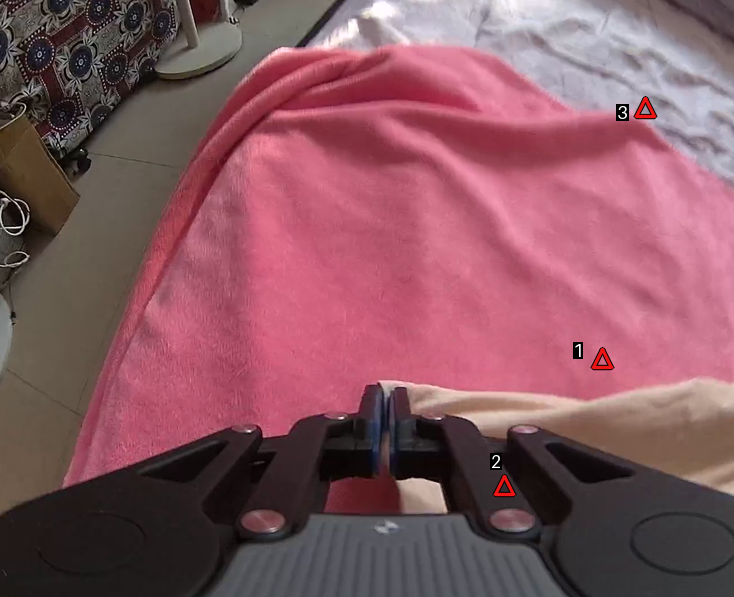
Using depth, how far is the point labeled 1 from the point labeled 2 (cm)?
About 17.3 centimeters.

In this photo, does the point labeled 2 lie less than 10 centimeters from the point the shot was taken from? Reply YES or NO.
YES

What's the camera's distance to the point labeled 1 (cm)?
Roughly 20.7 centimeters.

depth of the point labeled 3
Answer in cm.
It's 32.6 centimeters away.

